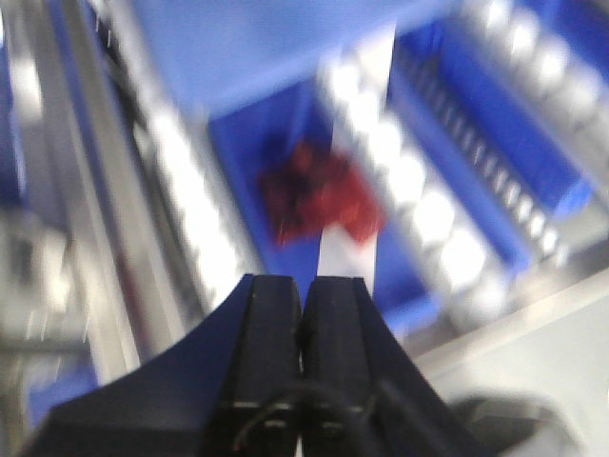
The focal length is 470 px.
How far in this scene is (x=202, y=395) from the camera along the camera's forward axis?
68mm

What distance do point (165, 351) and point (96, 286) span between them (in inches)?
11.99

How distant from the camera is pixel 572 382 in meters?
1.11

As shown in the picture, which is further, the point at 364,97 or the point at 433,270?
the point at 364,97

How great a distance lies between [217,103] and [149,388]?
1.036 feet

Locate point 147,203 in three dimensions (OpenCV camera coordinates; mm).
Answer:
(-119, -3, 388)

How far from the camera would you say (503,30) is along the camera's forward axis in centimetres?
47.8

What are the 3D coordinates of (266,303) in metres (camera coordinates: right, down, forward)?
(-0.006, 0.021, 0.105)

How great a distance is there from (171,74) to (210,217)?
0.12 meters

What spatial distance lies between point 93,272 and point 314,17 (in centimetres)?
26.6

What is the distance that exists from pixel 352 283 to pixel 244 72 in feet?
0.95

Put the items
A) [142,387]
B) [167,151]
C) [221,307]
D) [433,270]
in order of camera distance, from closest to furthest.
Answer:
[142,387]
[221,307]
[433,270]
[167,151]

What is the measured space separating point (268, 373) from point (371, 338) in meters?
0.02

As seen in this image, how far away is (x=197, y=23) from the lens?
405 mm

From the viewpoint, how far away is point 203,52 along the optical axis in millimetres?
389

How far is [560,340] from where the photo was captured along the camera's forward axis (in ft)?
3.77

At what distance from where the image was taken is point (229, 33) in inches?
15.62

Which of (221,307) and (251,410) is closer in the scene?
(251,410)

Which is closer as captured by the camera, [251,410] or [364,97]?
[251,410]

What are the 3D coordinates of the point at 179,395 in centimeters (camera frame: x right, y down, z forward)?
(-1.6, 2.7, 6.8)

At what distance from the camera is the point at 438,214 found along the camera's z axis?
326 mm

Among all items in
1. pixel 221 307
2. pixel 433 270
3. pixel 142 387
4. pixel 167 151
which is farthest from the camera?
pixel 167 151

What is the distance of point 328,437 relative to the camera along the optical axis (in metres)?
0.08
